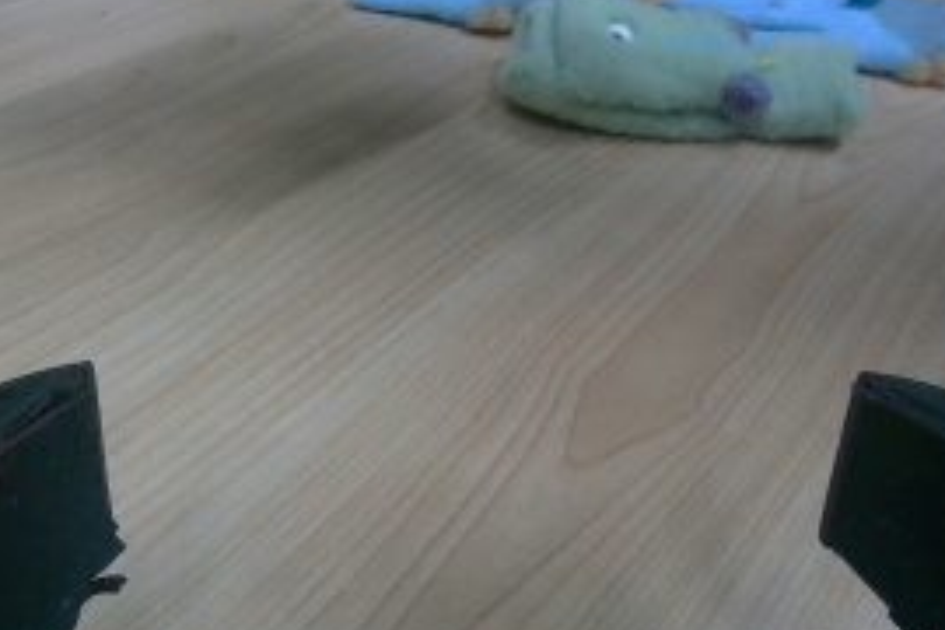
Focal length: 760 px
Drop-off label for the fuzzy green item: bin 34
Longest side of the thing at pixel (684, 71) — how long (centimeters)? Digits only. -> 11.4
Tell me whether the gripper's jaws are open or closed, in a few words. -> They are open.
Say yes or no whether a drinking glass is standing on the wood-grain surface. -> No, there isn't one.
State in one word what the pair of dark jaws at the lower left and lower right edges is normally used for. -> Gripping
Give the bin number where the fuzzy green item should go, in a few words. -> Bin 34
